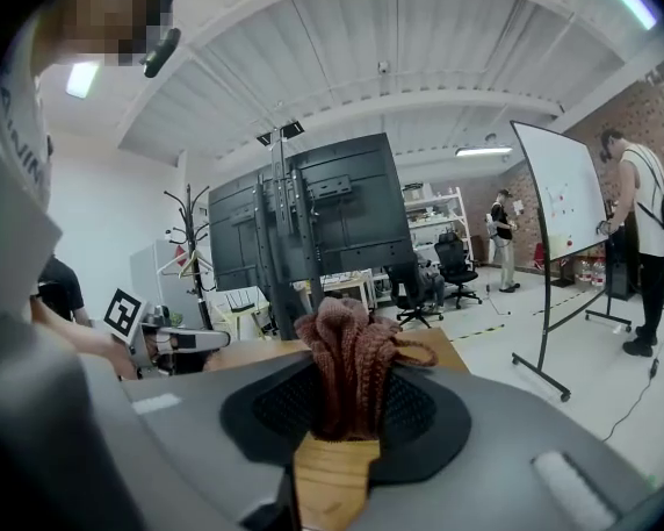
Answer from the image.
Of the spot at 358,401 and the spot at 420,158, the more distant from the viewpoint is the spot at 420,158.
The camera is separated from the spot at 415,222 by 3.03 metres.
The distance between the lens and the spot at 467,287 is 2.63 metres.
The actual distance between the spot at 319,224 and the spot at 398,406 is close to 0.83 metres.
Comparing the spot at 319,224 with the spot at 398,406, the object at greater depth is the spot at 319,224.
The spot at 495,169 sits 2.56 metres from the camera.
